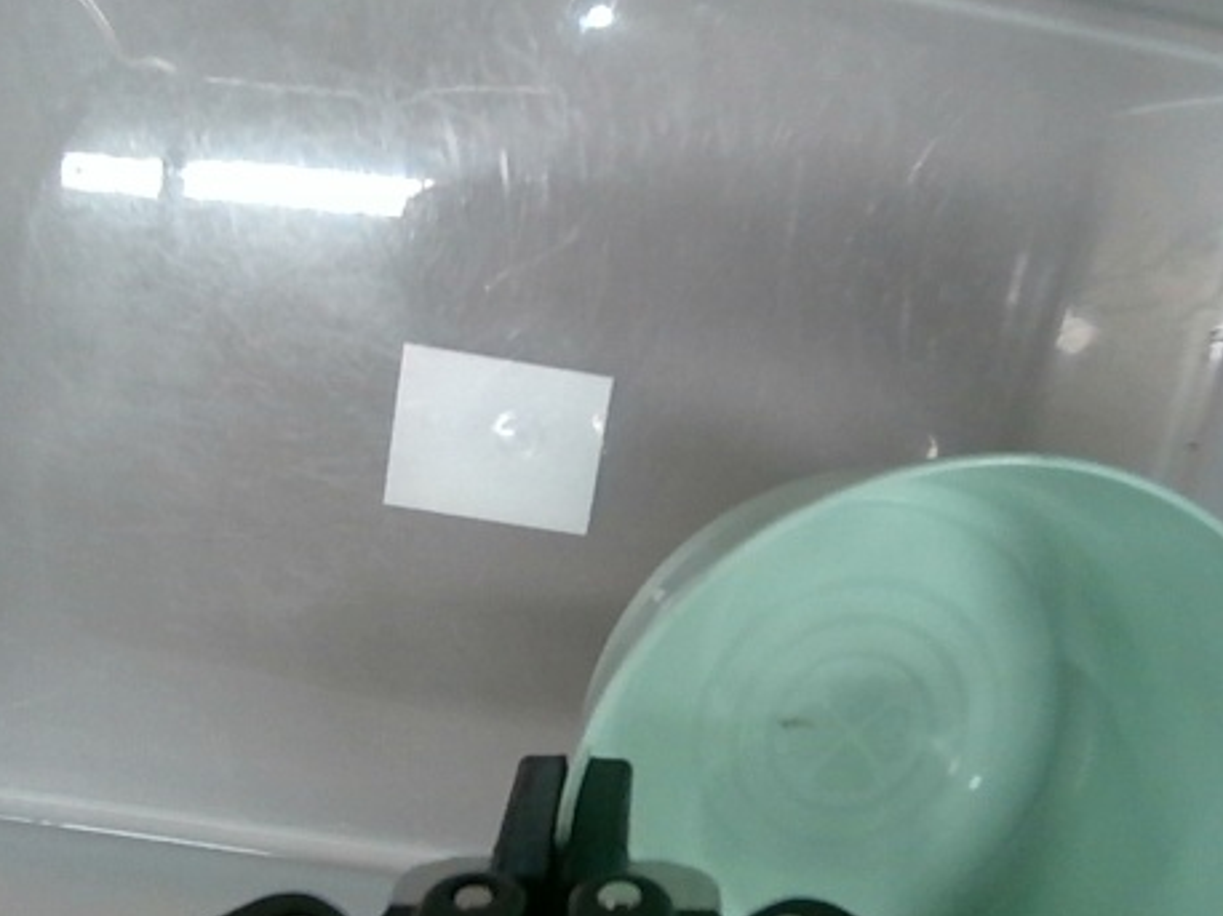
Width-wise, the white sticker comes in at 4.5 centimetres.
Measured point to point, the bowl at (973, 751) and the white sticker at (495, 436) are 12.0 centimetres apart.
